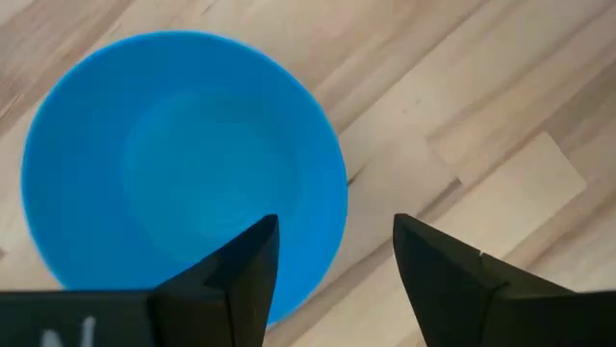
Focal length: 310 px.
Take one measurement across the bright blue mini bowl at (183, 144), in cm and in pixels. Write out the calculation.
Real size ≈ 11.6 cm
Opposite edges: (27, 142), (346, 196)
Size in the image = √((346 - 27)² + (196 - 142)²) = 324 px
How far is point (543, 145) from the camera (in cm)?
16.4
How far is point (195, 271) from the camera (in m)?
0.066
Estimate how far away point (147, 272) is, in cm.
14.7
